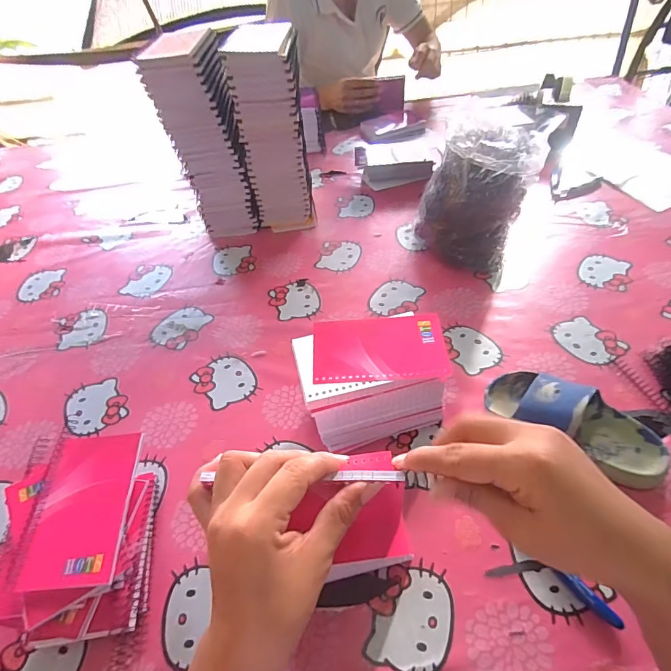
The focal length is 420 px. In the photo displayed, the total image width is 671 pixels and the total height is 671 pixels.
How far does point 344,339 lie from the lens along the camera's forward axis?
434 mm

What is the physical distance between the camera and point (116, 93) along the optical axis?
5.123 feet

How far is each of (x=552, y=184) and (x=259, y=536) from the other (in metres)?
0.84

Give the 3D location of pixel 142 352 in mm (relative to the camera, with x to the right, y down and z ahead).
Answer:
(-270, 24, 595)

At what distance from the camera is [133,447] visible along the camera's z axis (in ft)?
1.34

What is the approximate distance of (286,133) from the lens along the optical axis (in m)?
0.64

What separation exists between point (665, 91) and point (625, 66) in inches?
10.78

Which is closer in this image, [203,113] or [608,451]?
[608,451]

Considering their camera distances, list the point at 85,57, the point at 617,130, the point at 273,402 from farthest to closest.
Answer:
the point at 85,57, the point at 617,130, the point at 273,402

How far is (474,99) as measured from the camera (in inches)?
44.27

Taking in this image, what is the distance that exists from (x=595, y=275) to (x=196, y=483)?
2.056 ft

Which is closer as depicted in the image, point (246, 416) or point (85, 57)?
point (246, 416)

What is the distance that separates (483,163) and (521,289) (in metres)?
0.19

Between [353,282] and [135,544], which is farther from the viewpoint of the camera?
[353,282]

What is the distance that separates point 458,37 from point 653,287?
55.11 inches

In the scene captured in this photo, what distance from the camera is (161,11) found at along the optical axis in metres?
1.44

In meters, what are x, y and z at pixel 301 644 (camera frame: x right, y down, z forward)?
(-0.029, 0.259, 0.355)

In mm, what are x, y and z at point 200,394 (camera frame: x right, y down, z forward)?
(-172, 75, 539)

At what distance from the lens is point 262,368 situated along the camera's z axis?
0.56 m

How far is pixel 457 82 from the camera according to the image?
1.68m

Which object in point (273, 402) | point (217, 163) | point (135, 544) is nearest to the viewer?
point (135, 544)

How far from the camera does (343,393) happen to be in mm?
393

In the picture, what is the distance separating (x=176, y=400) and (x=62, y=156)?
2.972ft
